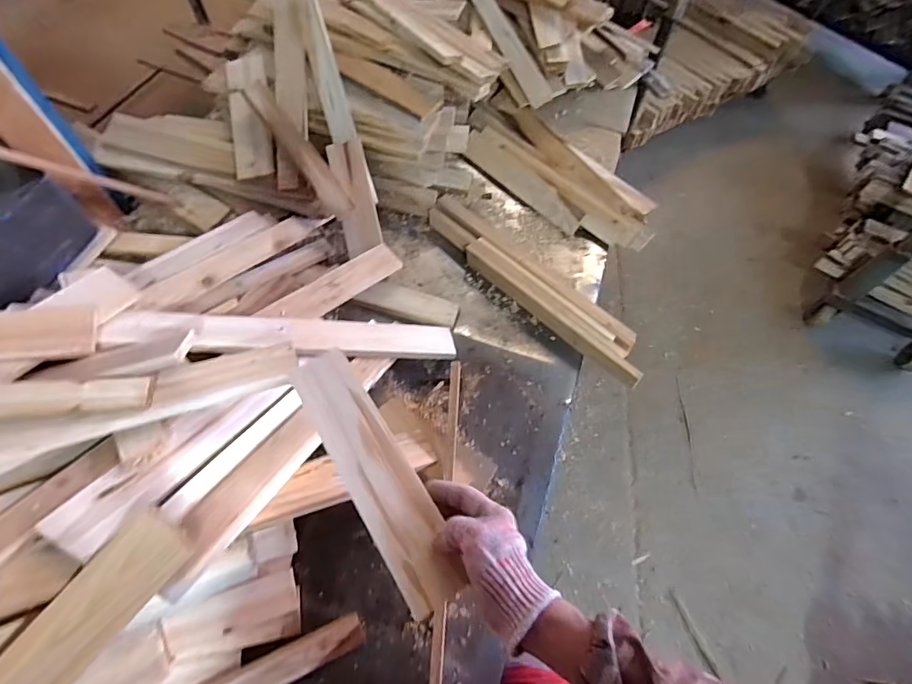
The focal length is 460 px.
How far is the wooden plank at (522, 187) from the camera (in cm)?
104.7
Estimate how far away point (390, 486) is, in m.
0.48
